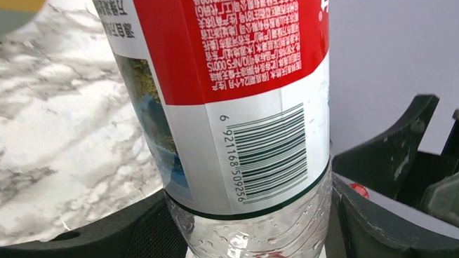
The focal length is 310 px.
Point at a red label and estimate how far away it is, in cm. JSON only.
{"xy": [235, 26], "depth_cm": 6.2}
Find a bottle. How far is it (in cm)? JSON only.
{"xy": [216, 31], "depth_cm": 6.1}
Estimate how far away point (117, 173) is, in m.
0.43
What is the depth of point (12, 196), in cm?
34.3
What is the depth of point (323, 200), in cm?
10.3
